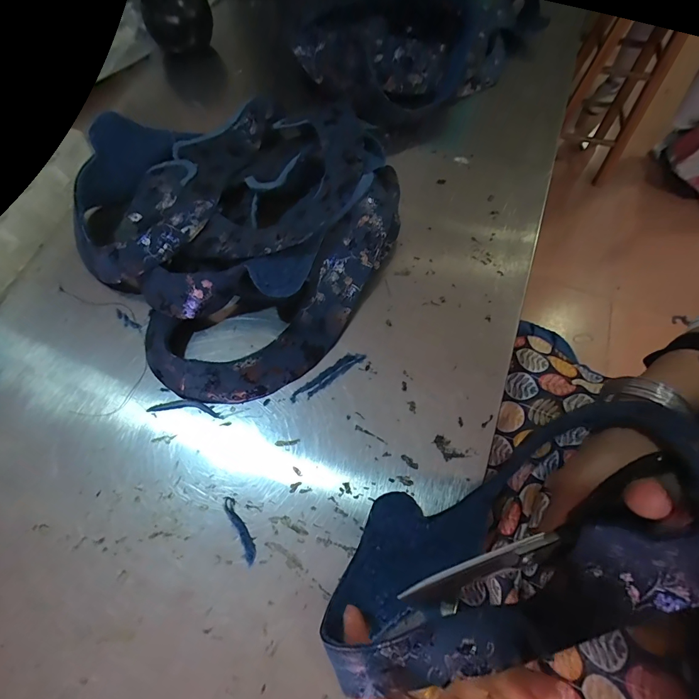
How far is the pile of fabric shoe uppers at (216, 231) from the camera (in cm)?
33.5
